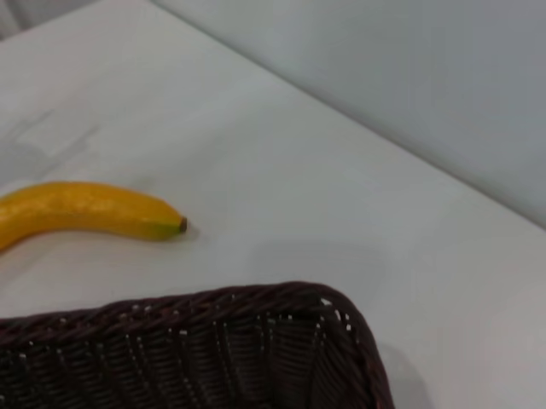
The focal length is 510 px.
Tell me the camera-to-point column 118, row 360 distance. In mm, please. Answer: About 289 millimetres
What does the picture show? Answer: It shows a yellow banana on a white surface behind a dark brown woven basket.
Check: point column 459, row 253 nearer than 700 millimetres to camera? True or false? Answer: True
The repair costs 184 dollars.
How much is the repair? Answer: The repair costs 184 dollars.
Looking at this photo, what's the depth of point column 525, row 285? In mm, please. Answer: About 389 millimetres
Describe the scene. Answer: A yellow banana lies on a white surface, partly cut off by the left edge of the photo. In front of it is a dark brown woven basket, only part of which is in view. A plain pale wall or panel rises behind the surface.
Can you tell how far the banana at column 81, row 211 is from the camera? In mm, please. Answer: About 437 millimetres
